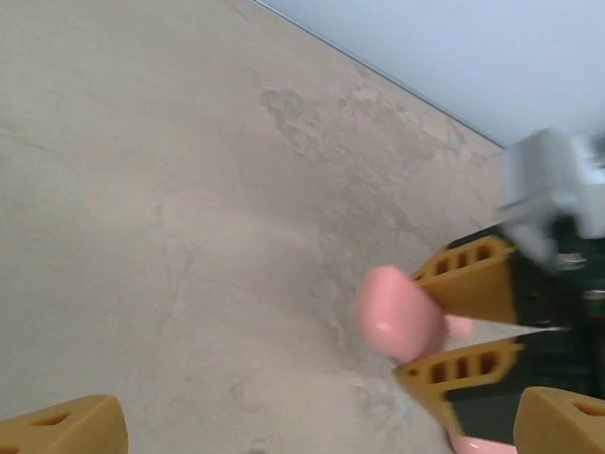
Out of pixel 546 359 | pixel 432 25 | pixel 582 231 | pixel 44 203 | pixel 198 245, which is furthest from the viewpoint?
pixel 432 25

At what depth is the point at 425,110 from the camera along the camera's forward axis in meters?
0.620

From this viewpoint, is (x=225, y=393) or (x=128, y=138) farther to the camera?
(x=128, y=138)

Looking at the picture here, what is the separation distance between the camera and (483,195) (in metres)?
0.588

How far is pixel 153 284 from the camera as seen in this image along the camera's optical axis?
0.253 meters

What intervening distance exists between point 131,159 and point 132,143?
1.4 cm

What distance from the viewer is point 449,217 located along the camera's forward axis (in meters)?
0.501

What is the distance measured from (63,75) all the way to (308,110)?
0.215 meters

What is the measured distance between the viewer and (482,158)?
65.3 cm

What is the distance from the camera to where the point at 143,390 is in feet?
0.723

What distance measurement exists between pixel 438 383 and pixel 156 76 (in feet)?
0.911

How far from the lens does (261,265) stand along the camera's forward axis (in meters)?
0.306

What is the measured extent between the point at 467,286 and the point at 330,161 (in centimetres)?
20.7

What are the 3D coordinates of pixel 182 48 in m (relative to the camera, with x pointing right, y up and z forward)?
(-0.095, 0.141, 0.378)

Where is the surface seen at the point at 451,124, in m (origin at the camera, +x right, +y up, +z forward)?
(0.205, 0.141, 0.649)

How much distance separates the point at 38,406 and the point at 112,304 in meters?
0.056

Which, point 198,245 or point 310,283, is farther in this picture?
point 310,283

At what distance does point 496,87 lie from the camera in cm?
74.8

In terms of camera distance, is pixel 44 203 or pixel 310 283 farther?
pixel 310 283

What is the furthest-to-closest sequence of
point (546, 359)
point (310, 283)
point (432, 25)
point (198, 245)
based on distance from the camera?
point (432, 25) > point (310, 283) > point (198, 245) > point (546, 359)

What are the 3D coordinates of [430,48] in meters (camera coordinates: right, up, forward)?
(0.184, 0.256, 0.677)

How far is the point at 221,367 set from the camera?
25.1 centimetres

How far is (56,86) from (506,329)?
422mm
